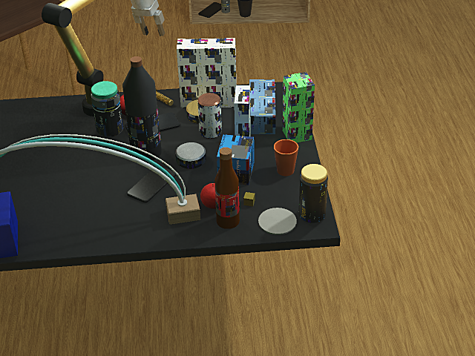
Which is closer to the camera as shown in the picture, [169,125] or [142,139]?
[142,139]

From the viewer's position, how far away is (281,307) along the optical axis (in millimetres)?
2742

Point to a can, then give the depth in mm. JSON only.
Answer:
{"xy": [191, 155], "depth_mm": 2338}

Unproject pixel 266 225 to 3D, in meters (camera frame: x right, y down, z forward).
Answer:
(0.075, 0.121, 2.159)

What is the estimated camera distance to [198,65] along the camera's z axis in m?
2.478

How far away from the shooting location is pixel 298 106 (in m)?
2.350

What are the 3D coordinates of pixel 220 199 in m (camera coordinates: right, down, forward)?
(-0.042, 0.055, 2.098)

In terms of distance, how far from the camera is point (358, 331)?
8.725 ft

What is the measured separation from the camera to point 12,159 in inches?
94.29

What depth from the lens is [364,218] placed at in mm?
3064

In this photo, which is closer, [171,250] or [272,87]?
[171,250]

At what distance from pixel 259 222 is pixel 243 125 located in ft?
0.967

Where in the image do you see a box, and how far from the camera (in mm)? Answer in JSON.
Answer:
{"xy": [262, 106], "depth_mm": 2462}

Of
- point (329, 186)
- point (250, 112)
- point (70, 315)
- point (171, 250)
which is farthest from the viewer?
point (329, 186)

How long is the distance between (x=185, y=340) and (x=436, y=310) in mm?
817

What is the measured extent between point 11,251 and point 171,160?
0.532 metres

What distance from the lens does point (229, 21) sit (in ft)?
13.713

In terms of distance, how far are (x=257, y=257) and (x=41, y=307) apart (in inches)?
29.52

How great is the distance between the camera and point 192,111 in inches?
98.47
